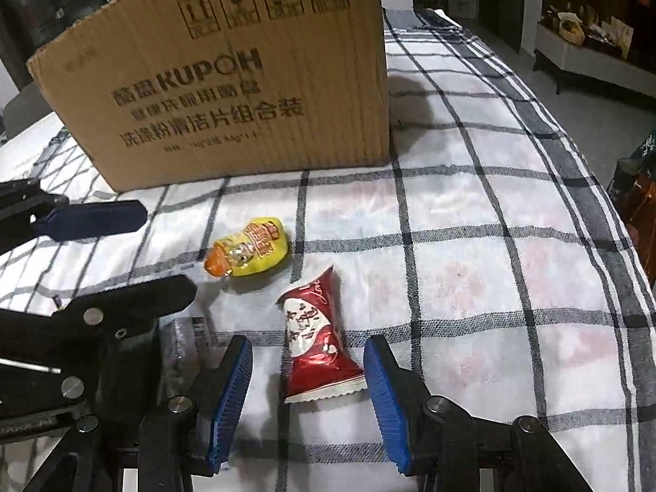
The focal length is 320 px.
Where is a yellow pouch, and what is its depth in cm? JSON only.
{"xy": [251, 252], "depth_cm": 16.6}
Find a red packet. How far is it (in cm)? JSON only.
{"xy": [316, 341], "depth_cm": 12.9}
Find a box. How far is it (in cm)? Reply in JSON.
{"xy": [240, 79], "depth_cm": 15.5}
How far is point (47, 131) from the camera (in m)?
0.493
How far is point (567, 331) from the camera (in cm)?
12.0
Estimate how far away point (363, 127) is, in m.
0.178
